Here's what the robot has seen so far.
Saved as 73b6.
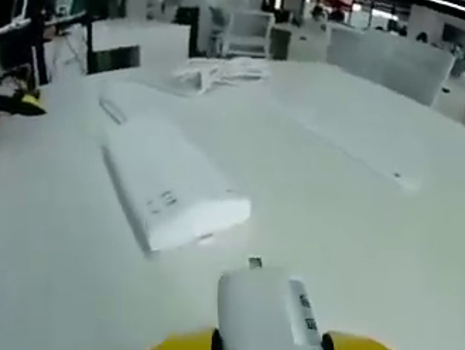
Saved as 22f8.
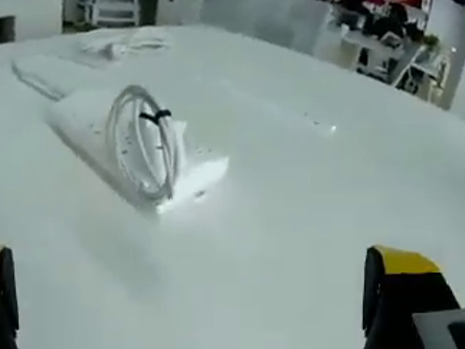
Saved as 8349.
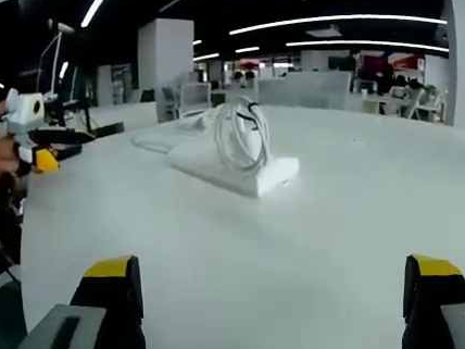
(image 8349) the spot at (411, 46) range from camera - 2.75 m
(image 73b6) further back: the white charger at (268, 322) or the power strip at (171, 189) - the power strip
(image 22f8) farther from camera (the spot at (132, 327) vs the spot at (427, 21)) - the spot at (427, 21)
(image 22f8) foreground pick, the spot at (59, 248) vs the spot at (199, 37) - the spot at (59, 248)
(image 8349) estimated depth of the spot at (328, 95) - 1.15 m
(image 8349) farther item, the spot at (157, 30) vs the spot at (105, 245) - the spot at (157, 30)
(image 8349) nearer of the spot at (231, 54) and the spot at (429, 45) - the spot at (429, 45)
